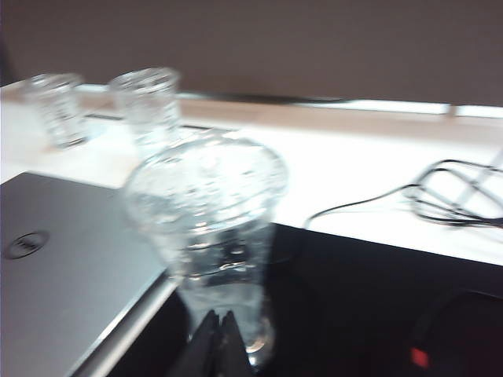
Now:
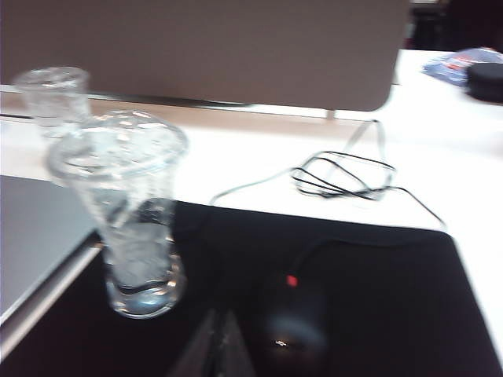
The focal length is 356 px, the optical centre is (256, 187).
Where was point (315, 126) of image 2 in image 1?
[430, 126]
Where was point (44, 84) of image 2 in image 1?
[135, 89]
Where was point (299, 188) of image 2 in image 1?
[417, 212]
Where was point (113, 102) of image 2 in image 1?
[203, 101]
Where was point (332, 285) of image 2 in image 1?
[474, 362]
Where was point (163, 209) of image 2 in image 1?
[255, 263]
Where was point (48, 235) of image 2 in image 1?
[132, 256]
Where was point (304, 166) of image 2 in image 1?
[421, 181]
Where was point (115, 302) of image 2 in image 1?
hidden
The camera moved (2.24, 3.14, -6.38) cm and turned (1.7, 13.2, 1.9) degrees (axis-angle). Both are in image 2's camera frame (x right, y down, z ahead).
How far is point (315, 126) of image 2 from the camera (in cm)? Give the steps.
Same point in image 1: (430, 126)
Lens distortion: small
Corrected for the turn = (430, 126) rotated by (-1.7, -13.2, -1.9) degrees = (335, 137)
Shift in x = 335 - 315 = 20 px
Pixels from centre = 335 - 256 = 79 px
Depth = (focal length × move right - pixels from centre × move ahead) / shift = (356 × 2.24 - 79 × (-6.38)) / 20 = (797.44 - (-504.02)) / 20 = 1301.46 / 20 = 65.1 cm
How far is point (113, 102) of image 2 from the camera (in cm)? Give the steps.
Same point in image 1: (203, 101)
Lens distortion: small
Corrected for the turn = (203, 101) rotated by (-1.7, -13.2, -1.9) degrees = (112, 110)
Shift in y = 110 - 102 = 8 px, too small to triangulate
Estimated depth ≈ 77.6 cm
